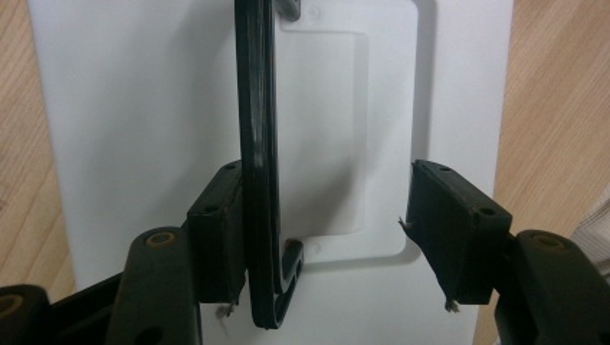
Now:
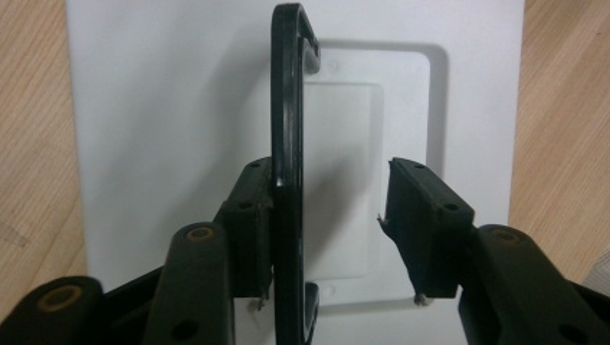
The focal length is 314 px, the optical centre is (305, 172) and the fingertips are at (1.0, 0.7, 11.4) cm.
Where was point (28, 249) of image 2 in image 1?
[6, 212]
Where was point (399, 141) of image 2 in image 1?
[384, 96]
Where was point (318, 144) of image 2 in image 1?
[298, 100]
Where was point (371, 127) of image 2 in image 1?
[355, 79]
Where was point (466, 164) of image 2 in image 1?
[454, 118]
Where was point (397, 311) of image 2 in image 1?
[387, 267]
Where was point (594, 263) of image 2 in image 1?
[580, 222]
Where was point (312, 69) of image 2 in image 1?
[293, 16]
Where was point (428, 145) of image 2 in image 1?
[414, 100]
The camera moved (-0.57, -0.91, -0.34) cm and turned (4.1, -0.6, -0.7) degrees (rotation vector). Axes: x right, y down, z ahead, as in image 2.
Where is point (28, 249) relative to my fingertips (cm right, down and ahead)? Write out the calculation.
In image 1: (6, 212)
Lens distortion: small
Without the rotation = (6, 212) rotated by (-4.1, 0.6, 0.7) degrees = (8, 231)
Parallax in x = 8 - 28 = -20 px
Pixels from centre = 8 - 305 = -297 px
Depth = (focal length * move right - pixels from centre * move ahead) / parallax = (314 * (-0.57) - (-297) * (-0.34)) / (-20) = (-178.98 - 100.98) / (-20) = -279.96 / (-20) = 14.0 cm
Right of the camera ~ -12.5 cm
Down from the camera ~ 3.5 cm
From the fingertips = (right, down, depth) - fingertips = (-12.5, 3.5, 14.0) - (1.0, 0.7, 11.4) = (-13.5, 2.8, 2.6) cm
Is that point where the fingertips would close? no
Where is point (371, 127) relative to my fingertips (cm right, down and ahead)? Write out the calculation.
In image 1: (355, 79)
Lens distortion: small
Without the rotation = (355, 79) rotated by (-4.1, 0.6, 0.7) degrees = (358, 103)
Parallax in y = 103 - 127 = -24 px
Pixels from centre = 103 - 172 = -69 px
Depth = (focal length * move down - pixels from centre * move ahead) / parallax = (314 * (-0.91) - (-69) * (-0.34)) / (-24) = (-285.74 - 23.46) / (-24) = -309.2 / (-24) = 12.9 cm
Right of the camera = (x - centre x) * depth / focal length = (371 - 305) * 12.9 / 314 = 2.7 cm
Down from the camera = (y - centre y) * depth / focal length = (127 - 172) * 12.9 / 314 = -1.8 cm
From the fingertips = (right, down, depth) - fingertips = (2.7, -1.8, 12.9) - (1.0, 0.7, 11.4) = (1.7, -2.5, 1.5) cm
Is that point where the fingertips would close? no
